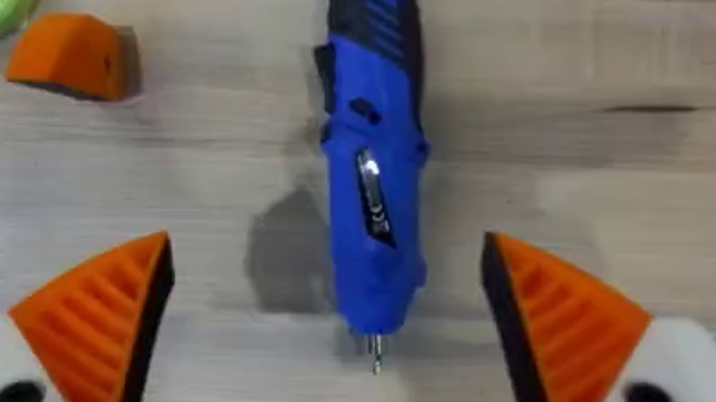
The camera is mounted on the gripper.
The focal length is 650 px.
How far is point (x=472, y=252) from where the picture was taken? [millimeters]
367 mm.
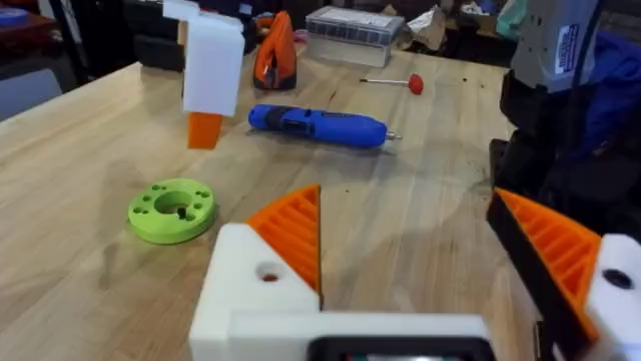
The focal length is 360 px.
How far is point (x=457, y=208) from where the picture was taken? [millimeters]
443 mm.
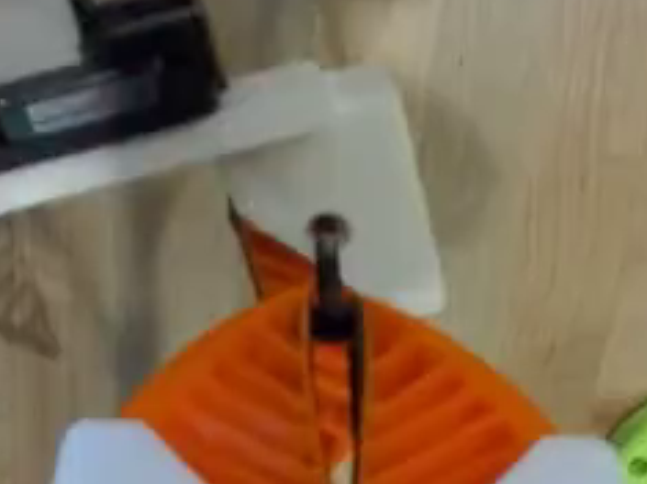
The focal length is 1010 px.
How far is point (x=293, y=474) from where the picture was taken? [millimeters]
162 mm.
